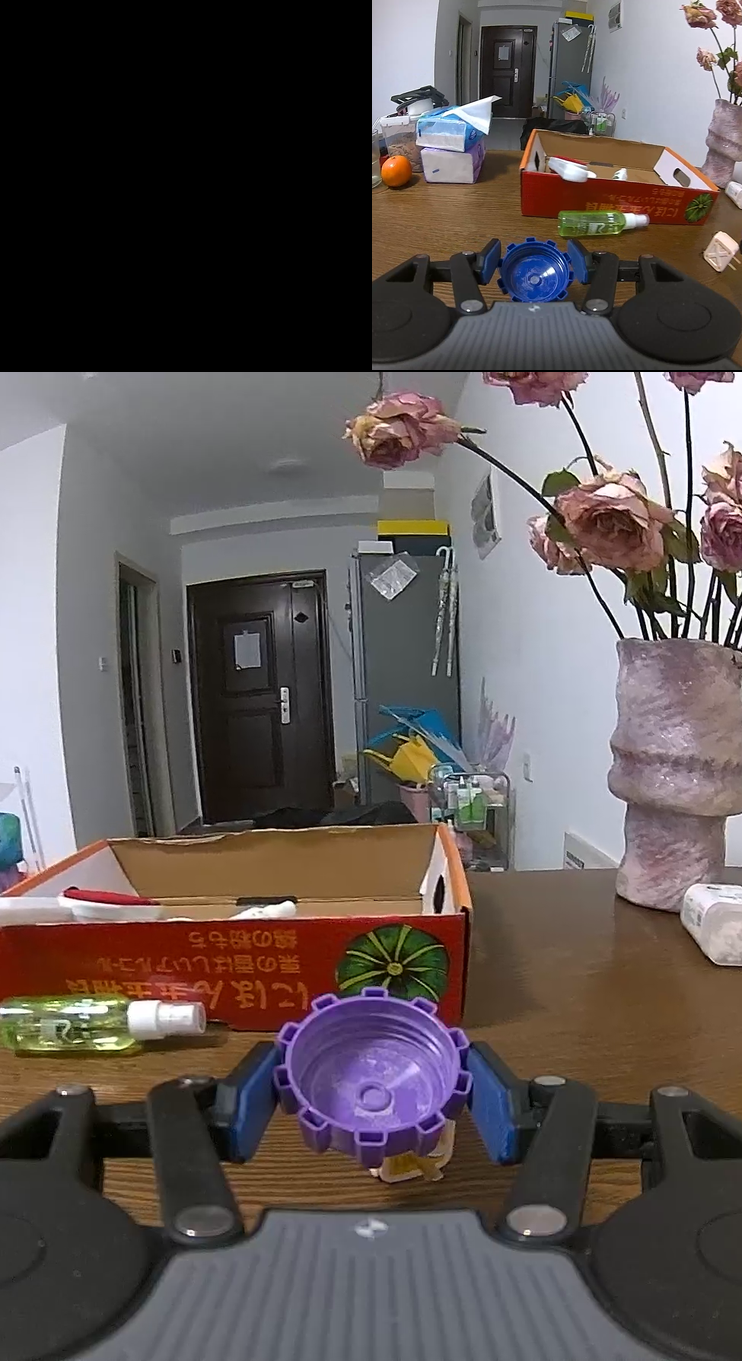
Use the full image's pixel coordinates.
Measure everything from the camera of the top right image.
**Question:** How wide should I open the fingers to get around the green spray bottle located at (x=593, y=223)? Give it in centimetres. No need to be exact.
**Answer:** around 3 centimetres

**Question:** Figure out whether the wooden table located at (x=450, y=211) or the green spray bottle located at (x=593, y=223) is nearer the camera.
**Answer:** the green spray bottle

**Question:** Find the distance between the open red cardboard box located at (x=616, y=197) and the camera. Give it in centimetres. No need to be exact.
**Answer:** around 27 centimetres

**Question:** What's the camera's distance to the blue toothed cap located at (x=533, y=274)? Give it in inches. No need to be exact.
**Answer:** around 6 inches

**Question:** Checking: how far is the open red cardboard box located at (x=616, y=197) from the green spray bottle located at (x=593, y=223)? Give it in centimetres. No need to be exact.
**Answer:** around 5 centimetres

